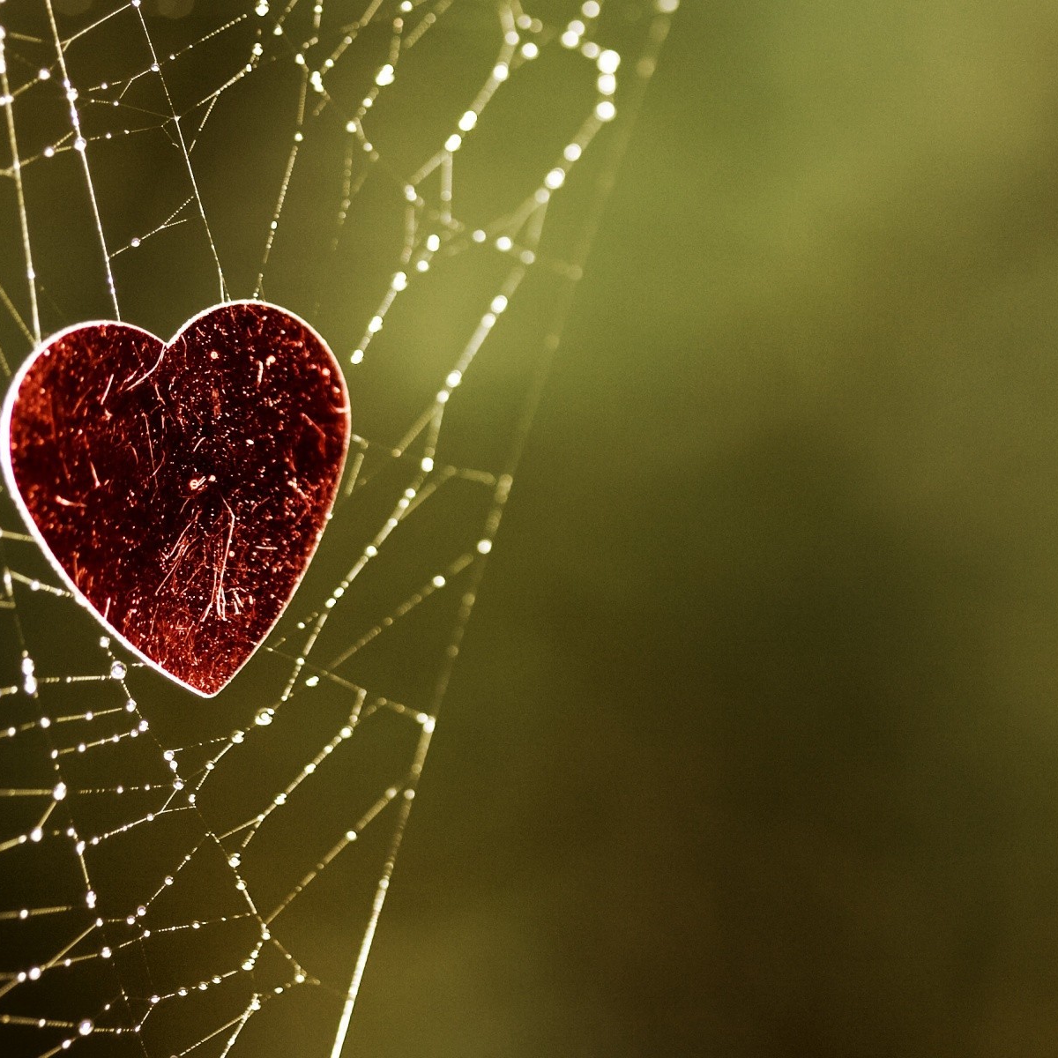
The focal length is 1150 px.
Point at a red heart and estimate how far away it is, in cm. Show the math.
Pixel: (180, 474)
Edges: (180, 329), (183, 684)
Size in pixels = √((183 - 180)² + (684 - 329)²) = 355 px
True size ≈ 1.6 cm
Distance = focal length × true size / size in pixels = 1150 × 1.6 / 355 = 5.2 cm
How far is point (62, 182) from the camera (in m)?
0.072
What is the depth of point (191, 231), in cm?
7.2
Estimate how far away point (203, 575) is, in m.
0.054
